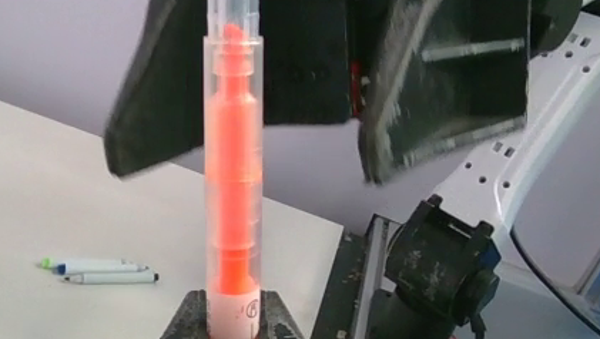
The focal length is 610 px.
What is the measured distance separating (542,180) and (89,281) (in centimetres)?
58.2

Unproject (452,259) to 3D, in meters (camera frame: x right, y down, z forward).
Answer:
(0.120, 0.073, 0.496)

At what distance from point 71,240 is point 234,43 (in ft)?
1.784

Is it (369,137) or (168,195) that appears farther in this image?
(168,195)

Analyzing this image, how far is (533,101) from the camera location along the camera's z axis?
514 millimetres

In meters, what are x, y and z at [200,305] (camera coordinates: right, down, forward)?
(-0.021, 0.029, 0.126)

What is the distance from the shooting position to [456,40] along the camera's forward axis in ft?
0.613

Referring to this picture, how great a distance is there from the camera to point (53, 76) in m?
0.878

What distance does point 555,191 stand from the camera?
0.819m

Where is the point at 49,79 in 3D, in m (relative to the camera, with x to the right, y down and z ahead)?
(-0.368, -0.132, 0.880)

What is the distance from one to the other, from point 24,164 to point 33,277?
0.231m

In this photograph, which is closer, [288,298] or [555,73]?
[555,73]

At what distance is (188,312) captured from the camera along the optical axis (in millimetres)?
121

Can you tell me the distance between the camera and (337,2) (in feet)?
0.601

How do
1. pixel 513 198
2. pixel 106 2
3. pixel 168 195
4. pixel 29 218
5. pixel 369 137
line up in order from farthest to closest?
1. pixel 106 2
2. pixel 168 195
3. pixel 29 218
4. pixel 513 198
5. pixel 369 137

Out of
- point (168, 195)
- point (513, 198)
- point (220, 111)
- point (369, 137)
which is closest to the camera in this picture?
point (220, 111)

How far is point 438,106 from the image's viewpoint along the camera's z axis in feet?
0.597

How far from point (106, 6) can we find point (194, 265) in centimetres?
41.9

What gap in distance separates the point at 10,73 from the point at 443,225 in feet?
2.267

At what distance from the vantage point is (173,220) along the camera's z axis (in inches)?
27.14

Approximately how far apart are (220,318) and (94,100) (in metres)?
0.836

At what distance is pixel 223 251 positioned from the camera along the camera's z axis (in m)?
0.099

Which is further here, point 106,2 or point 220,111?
point 106,2
